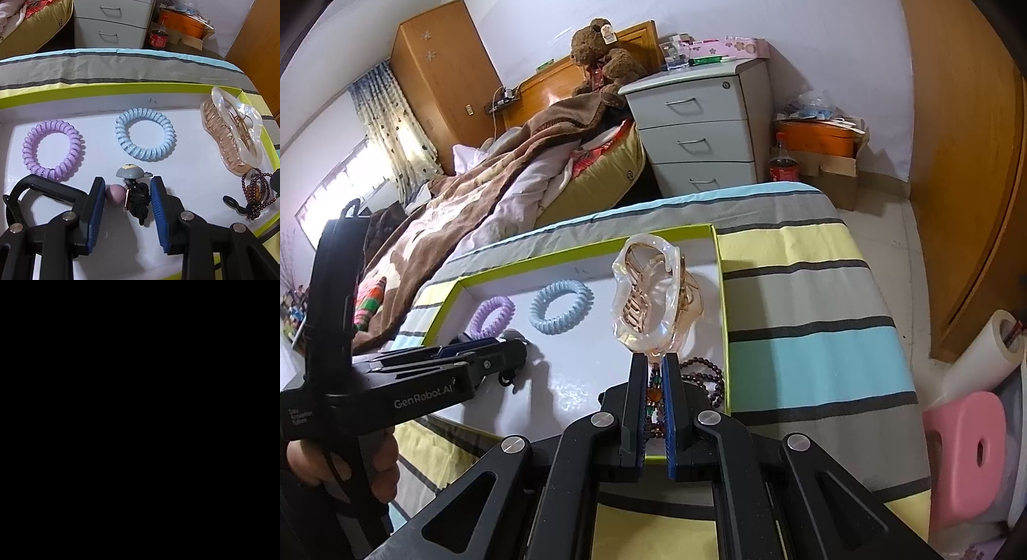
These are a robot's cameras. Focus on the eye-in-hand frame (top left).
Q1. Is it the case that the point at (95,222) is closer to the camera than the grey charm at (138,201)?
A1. Yes.

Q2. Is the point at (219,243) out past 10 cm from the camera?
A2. No.

